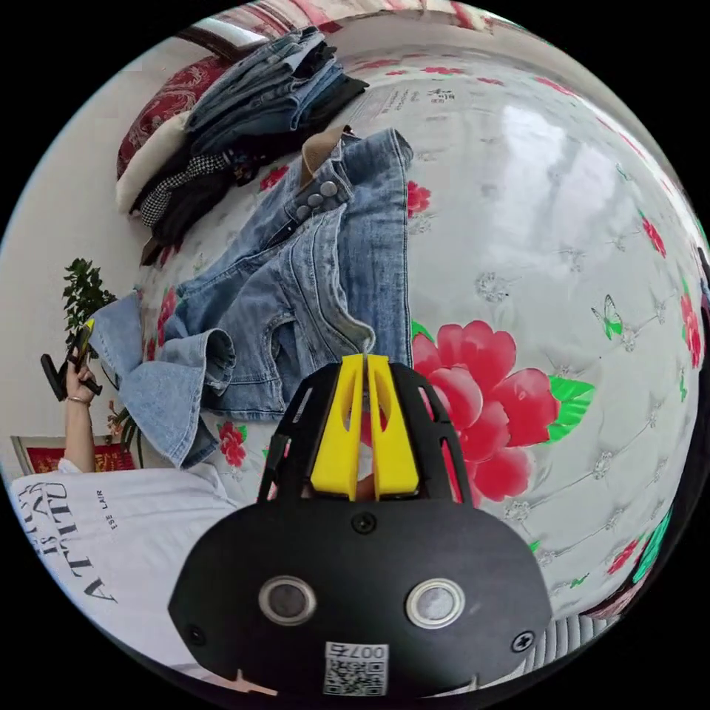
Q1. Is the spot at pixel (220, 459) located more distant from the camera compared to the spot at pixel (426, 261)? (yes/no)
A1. Yes

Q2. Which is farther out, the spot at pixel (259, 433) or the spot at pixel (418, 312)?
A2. The spot at pixel (259, 433), it's more distant.

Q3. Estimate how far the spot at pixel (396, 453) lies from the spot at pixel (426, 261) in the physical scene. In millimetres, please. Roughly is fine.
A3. About 227 mm.

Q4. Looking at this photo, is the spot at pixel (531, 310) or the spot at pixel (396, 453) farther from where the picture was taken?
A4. That would be the spot at pixel (531, 310).

